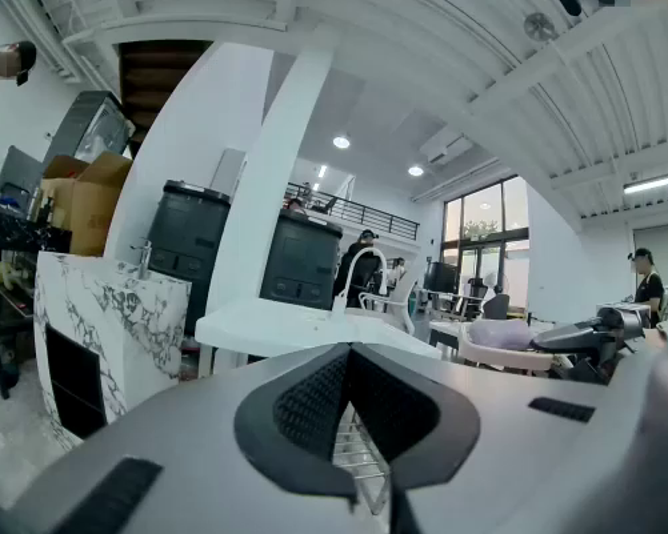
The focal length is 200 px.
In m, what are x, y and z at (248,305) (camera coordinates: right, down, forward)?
(-0.354, 0.165, 0.813)

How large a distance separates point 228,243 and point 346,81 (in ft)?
16.327

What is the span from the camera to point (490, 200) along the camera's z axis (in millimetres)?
5043

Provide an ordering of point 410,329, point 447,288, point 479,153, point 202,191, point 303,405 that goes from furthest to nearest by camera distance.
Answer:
point 479,153 → point 447,288 → point 410,329 → point 202,191 → point 303,405

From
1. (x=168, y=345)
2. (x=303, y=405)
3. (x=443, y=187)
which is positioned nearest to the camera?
(x=303, y=405)

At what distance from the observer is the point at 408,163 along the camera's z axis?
584.4 cm

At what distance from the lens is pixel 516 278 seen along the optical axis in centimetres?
409.6

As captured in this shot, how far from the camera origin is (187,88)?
3.215 ft

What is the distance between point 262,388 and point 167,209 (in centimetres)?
149.3

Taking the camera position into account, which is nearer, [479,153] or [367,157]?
[479,153]

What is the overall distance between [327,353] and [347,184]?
6936 mm

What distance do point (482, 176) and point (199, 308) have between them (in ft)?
23.807

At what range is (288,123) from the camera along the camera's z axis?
0.952 meters

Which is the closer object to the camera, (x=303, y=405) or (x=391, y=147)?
(x=303, y=405)

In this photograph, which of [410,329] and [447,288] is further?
[447,288]

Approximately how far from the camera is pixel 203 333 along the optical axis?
441 millimetres

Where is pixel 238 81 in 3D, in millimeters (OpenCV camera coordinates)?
(-1045, -1891, 1490)

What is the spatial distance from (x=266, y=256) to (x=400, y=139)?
5.805 metres

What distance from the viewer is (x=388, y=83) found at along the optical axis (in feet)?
4.392

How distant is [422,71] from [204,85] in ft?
6.176

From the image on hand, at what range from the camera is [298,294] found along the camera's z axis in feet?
4.246

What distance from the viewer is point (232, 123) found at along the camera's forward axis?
6.151 ft

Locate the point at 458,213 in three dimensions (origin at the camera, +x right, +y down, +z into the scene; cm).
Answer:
(440.4, -182.7, 624.1)
